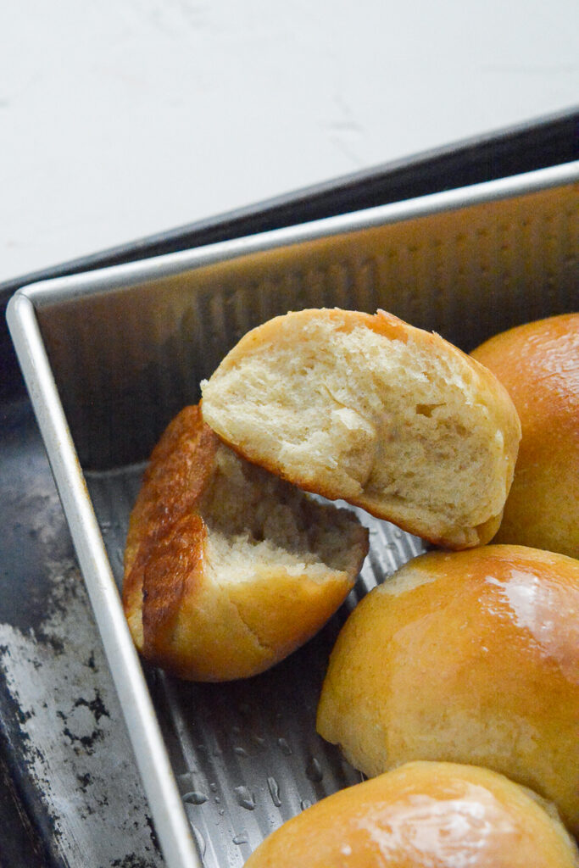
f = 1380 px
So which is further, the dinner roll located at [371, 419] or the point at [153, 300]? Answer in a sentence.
Comparing the dinner roll located at [371, 419] with the point at [153, 300], the object at greater depth is the point at [153, 300].
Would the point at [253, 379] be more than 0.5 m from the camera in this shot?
No
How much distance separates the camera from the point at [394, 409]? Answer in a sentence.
Looking through the camera, the point at [394, 409] is about 31.2 cm away.
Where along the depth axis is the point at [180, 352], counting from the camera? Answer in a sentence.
In camera coordinates, the point at [180, 352] has a depth of 37.4 cm.
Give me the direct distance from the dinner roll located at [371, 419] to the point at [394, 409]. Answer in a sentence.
The segment joining the dinner roll located at [371, 419] and the point at [394, 409] has a length of 0.6 cm.
